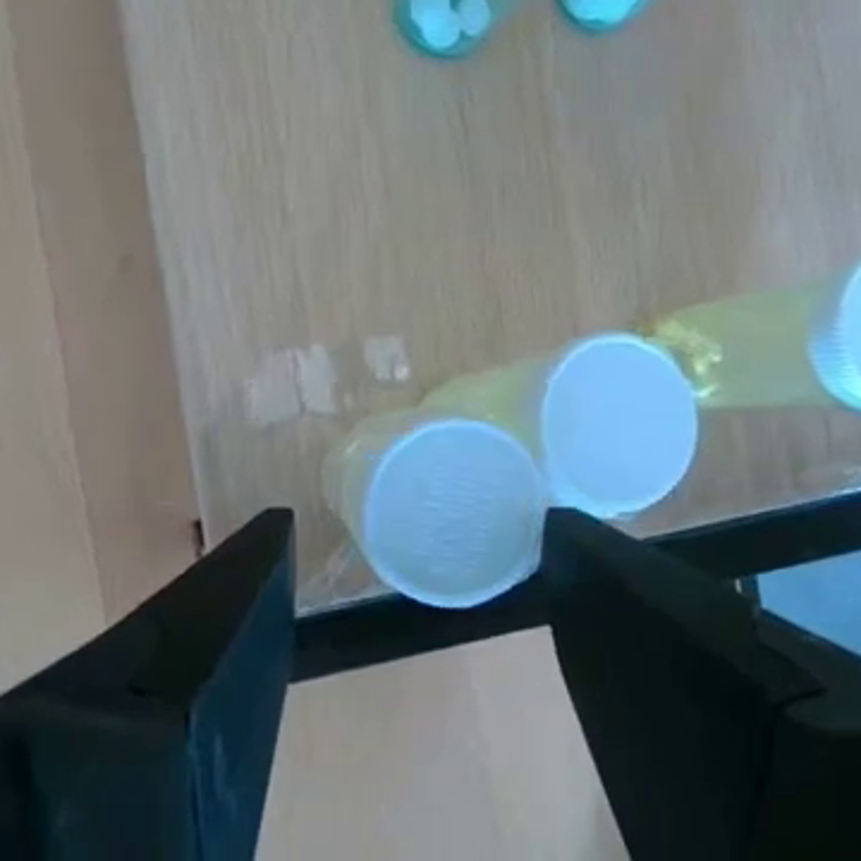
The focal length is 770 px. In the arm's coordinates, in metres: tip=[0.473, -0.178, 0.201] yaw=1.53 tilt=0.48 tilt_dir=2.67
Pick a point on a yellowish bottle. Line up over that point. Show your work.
Yellowish bottle: at (450, 508)
Going straight down, the gripper lands at: (410, 559)
Gap right in the picture ≈ 0.005 m
Gap up in the picture ≈ 0.007 m
Picture right, in the arm's axes = (cos(yaw), sin(yaw)) = (cos(1.53), sin(1.53)) = (0.041, 0.999)
Picture up, in the arm's axes = (-sin(yaw), cos(yaw)) = (-0.999, 0.041)
Move = gap right × picture right + gap up × picture up = 0.005 × (0.041, 0.999) + 0.007 × (-0.999, 0.041) = (-0.007, 0.005) m
New position = tip + move = (0.473, -0.178) + (-0.007, 0.005) = (0.466, -0.173) m
Distance to move = √((-0.007)² + 0.005²) = 0.009 m
Lined up before moving (within 0.02 m)? 0.009 < 0.02, so yes
